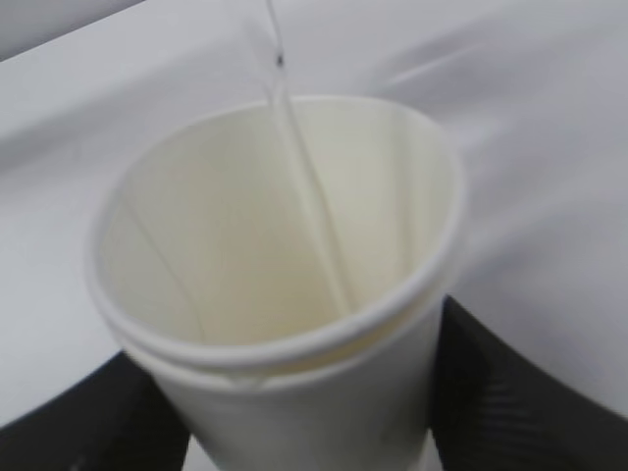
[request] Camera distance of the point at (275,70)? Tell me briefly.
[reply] 14.8 inches.
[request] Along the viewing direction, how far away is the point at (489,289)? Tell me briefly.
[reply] Approximately 7.2 inches.
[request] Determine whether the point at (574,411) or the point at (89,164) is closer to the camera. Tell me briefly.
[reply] The point at (574,411), by the look of it.
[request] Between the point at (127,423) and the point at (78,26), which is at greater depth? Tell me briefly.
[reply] The point at (78,26), by depth.
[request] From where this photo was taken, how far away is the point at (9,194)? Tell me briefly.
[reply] Roughly 13.8 inches from the viewpoint.
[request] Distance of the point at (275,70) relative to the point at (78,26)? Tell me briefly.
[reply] That's roughly 13.5 inches.
